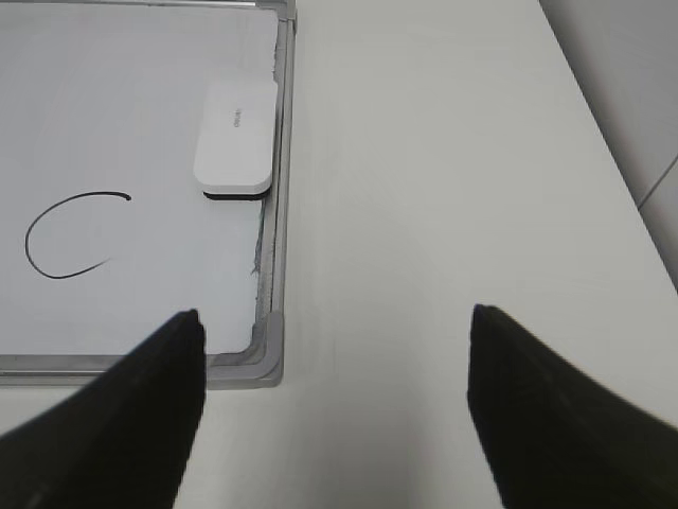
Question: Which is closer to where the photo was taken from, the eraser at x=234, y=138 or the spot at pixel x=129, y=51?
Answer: the eraser at x=234, y=138

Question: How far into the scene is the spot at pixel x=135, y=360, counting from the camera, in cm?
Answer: 9.2 centimetres

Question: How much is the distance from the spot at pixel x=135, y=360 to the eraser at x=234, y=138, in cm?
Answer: 36.4 centimetres

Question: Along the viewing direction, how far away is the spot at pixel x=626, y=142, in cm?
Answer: 49.6 centimetres

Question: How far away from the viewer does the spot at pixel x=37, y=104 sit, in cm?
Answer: 48.2 centimetres

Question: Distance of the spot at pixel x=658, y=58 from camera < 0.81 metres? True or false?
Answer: true

